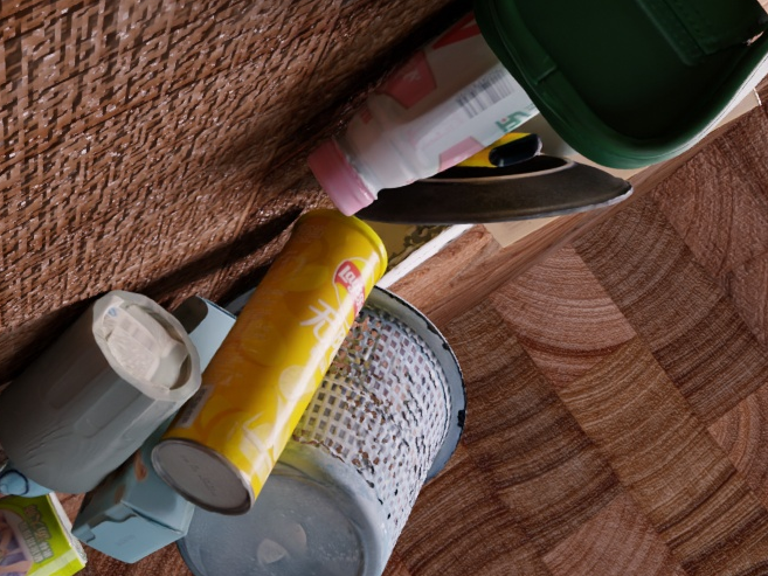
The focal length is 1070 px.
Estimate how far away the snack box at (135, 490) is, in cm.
72.3
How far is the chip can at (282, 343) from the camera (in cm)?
69.1
